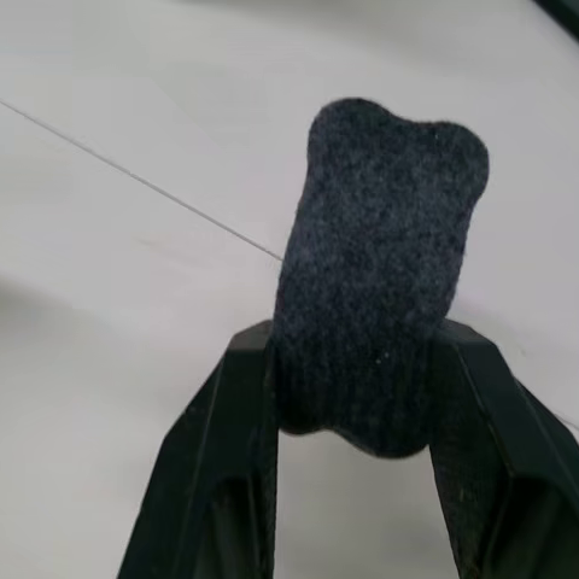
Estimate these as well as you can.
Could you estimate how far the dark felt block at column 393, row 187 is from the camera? about 8.7 cm
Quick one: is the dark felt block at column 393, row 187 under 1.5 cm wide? no
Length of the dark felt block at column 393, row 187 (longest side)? about 5.9 cm
